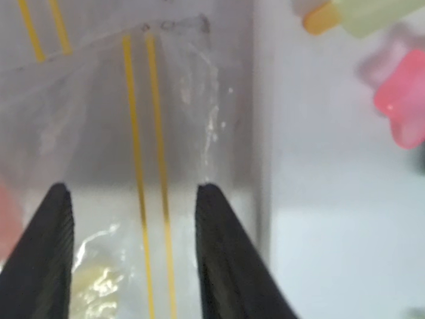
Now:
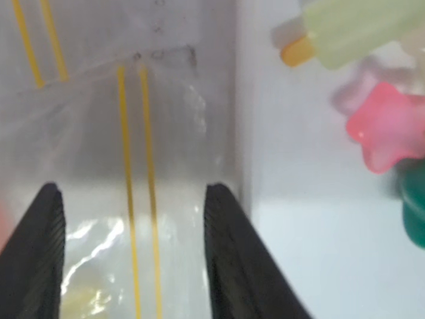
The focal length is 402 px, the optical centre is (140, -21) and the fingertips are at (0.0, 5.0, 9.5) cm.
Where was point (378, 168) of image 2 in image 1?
[408, 142]
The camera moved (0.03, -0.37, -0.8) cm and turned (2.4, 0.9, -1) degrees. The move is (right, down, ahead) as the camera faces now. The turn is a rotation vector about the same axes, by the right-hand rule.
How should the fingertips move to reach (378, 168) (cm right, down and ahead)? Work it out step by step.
Match in image 1: (408, 142)
Lens distortion: small
Without the rotation = (408, 142) rotated by (-2.4, -0.9, 1) degrees = (401, 165)
Disparity in x = 401 - 378 = 23 px
Pixels from centre = 401 - 140 = 261 px
Depth = (focal length × move right - pixels from centre × move ahead) / disparity = (402 × 0.03 - 261 × (-0.8)) / 23 = (12.06 - (-208.8)) / 23 = 220.86 / 23 = 9.6 cm
Right of the camera ≈ 5.7 cm
Down from the camera ≈ 4.2 cm
From the fingertips = (right, down, depth) - fingertips = (5.7, 4.2, 9.6) - (0.0, 5.0, 9.5) = (5.7, -0.8, 0.1) cm
Between the fingers? no
